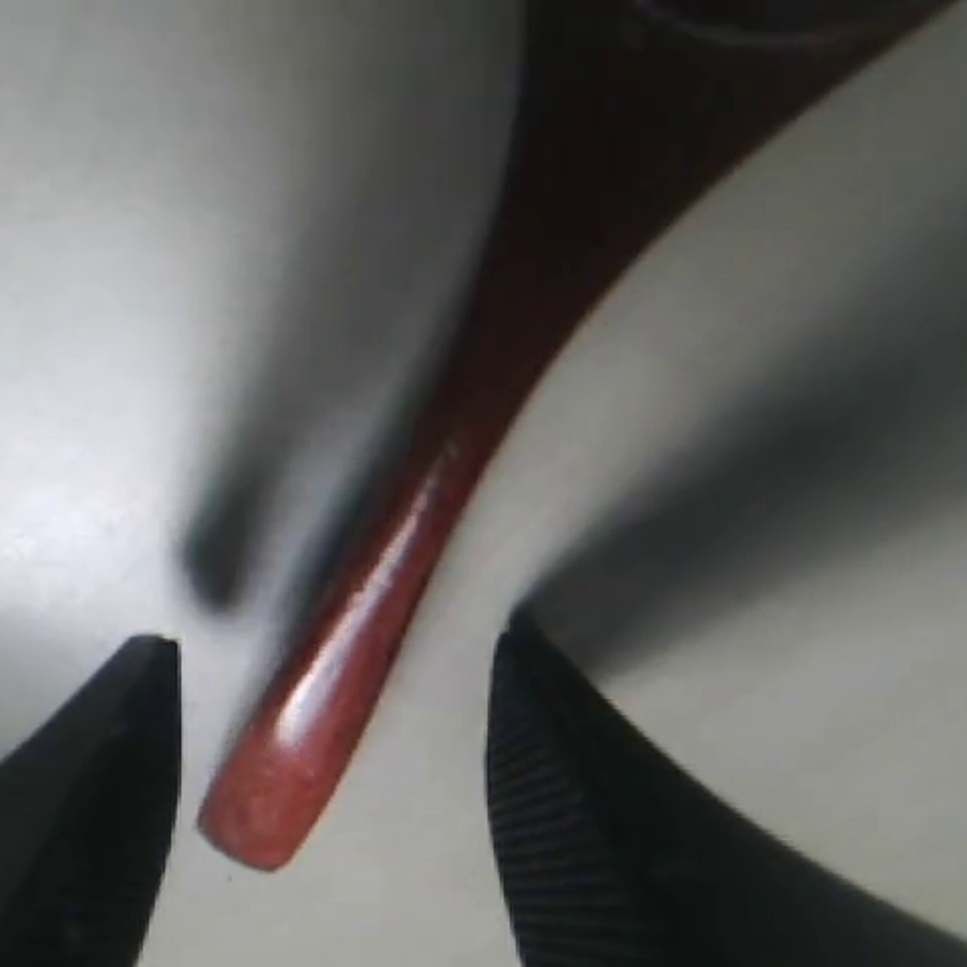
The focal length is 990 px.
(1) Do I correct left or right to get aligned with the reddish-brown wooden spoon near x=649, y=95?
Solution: Right.
